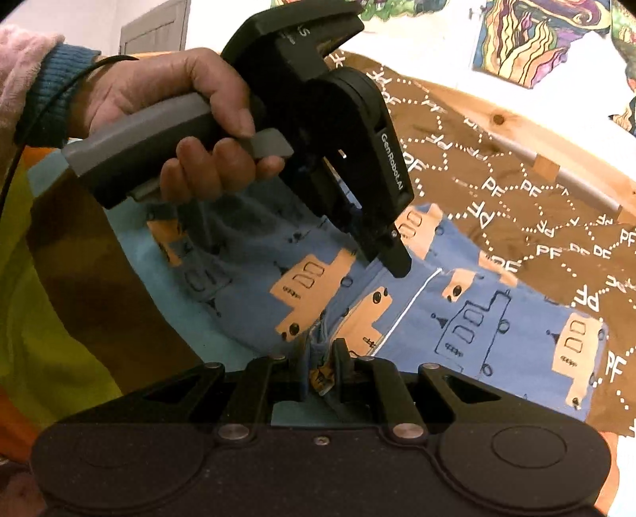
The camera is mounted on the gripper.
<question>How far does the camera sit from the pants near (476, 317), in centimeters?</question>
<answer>19.7 cm.</answer>
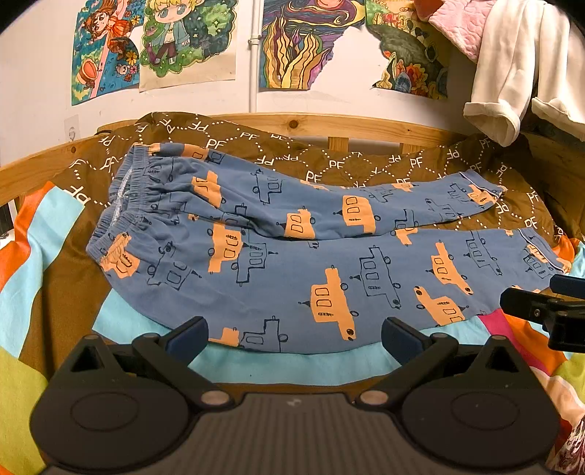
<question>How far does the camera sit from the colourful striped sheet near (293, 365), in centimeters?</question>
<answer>22.6 cm.</answer>
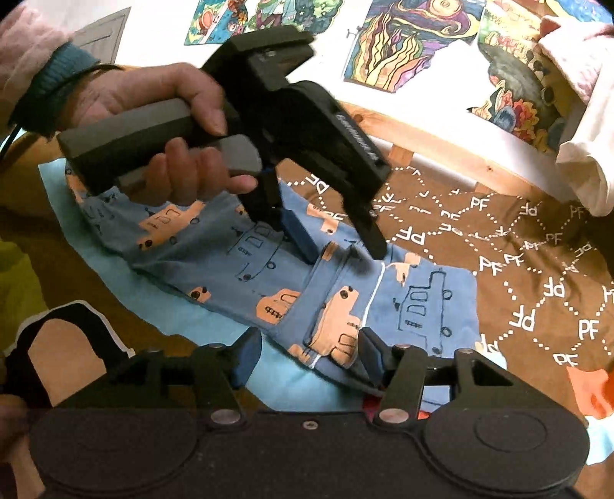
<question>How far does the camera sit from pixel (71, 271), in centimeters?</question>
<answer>16.9 cm.</answer>
